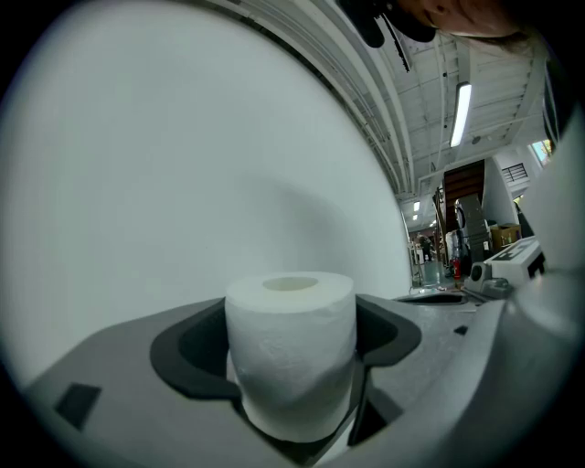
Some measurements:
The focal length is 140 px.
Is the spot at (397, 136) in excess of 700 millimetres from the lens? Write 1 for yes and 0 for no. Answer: 1
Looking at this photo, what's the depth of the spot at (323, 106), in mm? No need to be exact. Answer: 536
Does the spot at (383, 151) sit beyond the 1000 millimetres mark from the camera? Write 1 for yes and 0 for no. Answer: 1
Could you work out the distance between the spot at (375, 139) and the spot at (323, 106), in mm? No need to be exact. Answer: 1091
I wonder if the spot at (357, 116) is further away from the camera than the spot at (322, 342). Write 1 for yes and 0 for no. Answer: 1
